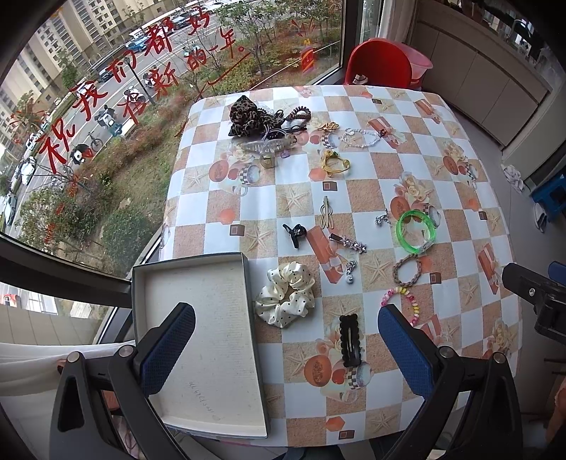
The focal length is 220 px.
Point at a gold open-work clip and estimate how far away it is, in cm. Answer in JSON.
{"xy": [325, 211], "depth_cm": 35.7}
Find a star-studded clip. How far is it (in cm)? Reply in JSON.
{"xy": [348, 243], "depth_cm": 33.6}
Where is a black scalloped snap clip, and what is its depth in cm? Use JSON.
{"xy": [350, 340], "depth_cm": 29.3}
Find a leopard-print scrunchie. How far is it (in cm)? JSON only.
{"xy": [247, 115], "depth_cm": 39.9}
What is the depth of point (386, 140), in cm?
40.0
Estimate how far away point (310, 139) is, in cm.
41.2
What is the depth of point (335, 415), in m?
0.258
